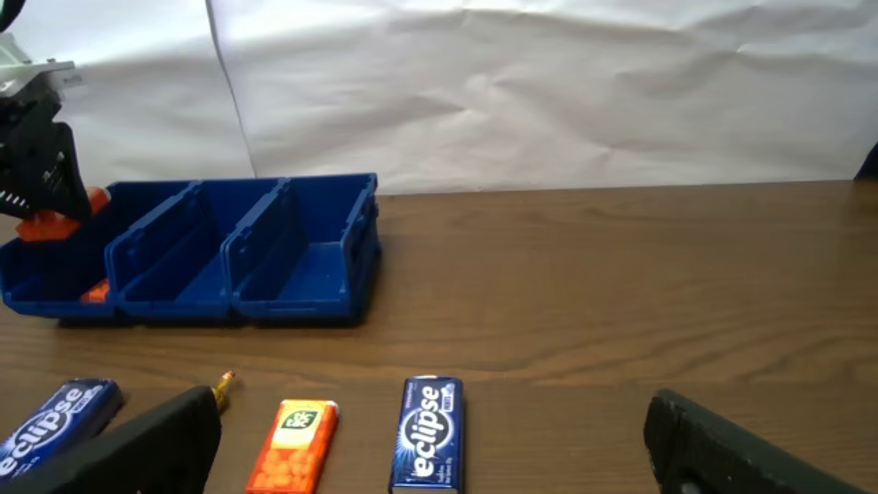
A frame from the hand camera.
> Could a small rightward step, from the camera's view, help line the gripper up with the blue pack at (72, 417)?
no
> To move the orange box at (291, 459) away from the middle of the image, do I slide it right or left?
left
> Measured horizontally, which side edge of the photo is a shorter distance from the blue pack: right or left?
left
